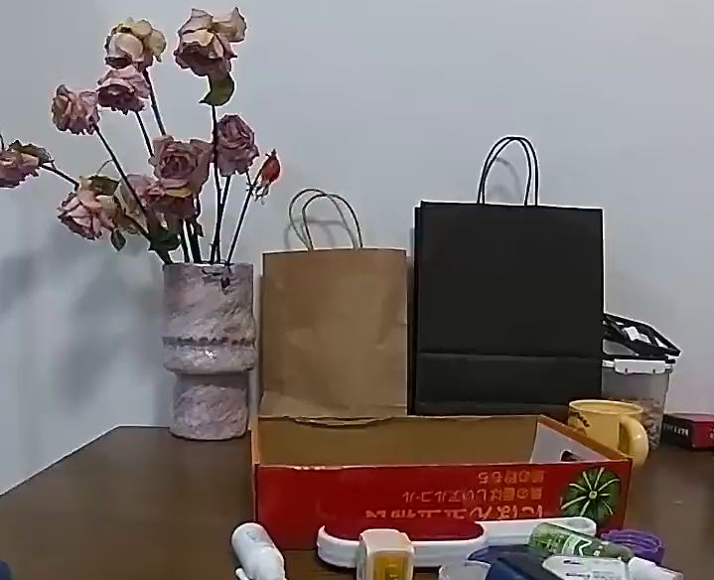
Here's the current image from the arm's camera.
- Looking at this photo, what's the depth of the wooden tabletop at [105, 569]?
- ~50.2 cm
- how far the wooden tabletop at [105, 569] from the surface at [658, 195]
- ~92.9 cm
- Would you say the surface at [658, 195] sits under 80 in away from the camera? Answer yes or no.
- yes
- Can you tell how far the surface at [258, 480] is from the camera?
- ~55.7 cm
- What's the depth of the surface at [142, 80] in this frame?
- ~84.7 cm
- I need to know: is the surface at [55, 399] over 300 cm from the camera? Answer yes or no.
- no
